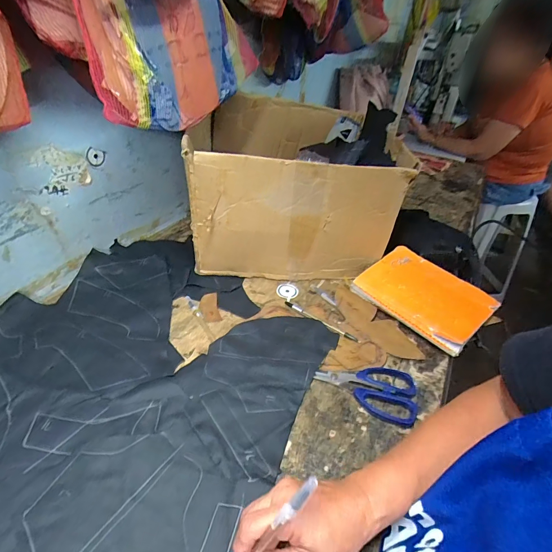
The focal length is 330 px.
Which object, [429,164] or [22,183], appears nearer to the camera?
[22,183]

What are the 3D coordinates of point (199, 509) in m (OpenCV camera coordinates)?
(-0.078, 0.236, 0.339)

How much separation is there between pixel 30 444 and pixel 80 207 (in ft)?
1.24

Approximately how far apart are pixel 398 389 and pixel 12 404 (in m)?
0.49

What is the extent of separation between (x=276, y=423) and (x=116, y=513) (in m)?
0.18

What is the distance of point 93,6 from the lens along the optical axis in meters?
0.35

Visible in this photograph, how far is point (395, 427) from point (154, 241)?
0.56 m

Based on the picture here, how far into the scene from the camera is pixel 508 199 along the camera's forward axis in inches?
55.20

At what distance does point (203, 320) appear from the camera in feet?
1.78

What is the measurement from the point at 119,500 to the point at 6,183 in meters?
0.44

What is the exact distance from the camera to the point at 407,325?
1.781ft

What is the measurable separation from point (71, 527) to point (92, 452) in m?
0.07

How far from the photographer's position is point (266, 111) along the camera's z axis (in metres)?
0.73

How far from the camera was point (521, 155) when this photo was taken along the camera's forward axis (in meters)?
1.25

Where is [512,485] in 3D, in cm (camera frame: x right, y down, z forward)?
(15.1, 13.4, 21.5)

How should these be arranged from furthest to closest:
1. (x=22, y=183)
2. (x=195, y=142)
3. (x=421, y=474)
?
(x=195, y=142), (x=22, y=183), (x=421, y=474)

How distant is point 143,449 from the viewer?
0.37 metres

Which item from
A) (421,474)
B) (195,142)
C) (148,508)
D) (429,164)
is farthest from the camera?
(429,164)

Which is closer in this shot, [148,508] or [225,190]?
[148,508]

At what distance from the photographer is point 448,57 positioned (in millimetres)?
1360

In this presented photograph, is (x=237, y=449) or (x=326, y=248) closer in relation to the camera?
(x=237, y=449)

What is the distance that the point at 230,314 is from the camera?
55.8 cm

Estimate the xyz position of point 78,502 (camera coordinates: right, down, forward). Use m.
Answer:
(-0.196, 0.224, 0.331)
